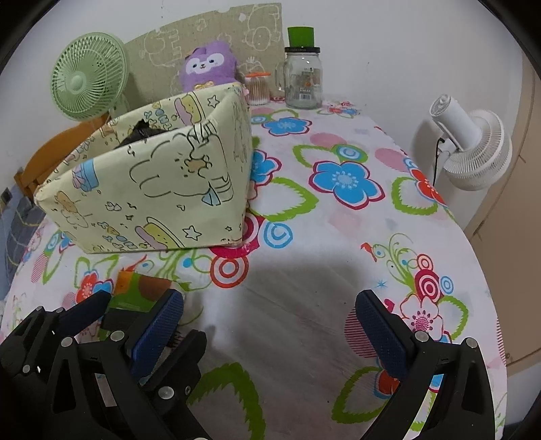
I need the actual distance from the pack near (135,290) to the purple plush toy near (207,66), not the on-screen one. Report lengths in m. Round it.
0.46 m
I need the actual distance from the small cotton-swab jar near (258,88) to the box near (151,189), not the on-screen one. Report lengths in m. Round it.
0.42 m
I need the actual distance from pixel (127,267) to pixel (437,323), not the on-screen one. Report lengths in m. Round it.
0.26 m
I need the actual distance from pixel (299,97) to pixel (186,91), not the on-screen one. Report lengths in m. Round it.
0.25 m
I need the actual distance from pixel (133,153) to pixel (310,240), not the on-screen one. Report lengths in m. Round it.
0.14 m
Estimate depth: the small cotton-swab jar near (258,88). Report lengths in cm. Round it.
39 cm
